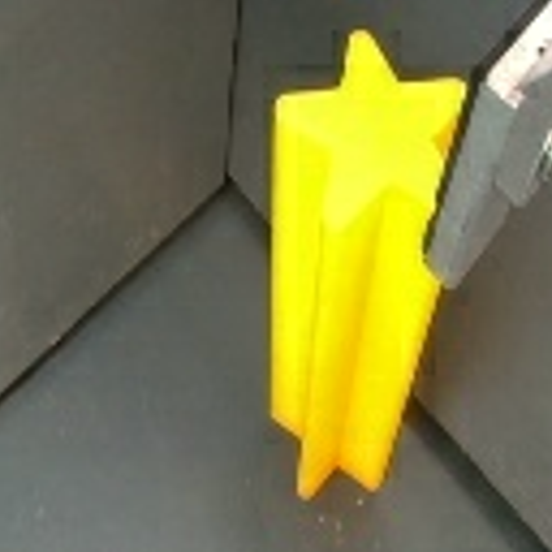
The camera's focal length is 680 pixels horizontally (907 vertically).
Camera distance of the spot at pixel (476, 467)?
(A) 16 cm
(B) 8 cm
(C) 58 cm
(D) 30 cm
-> D
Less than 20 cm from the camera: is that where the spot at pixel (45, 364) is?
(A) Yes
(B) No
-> B
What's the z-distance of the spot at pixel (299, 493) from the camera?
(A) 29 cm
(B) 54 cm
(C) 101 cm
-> A
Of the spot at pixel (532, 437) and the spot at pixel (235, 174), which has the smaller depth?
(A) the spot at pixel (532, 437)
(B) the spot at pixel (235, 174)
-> A
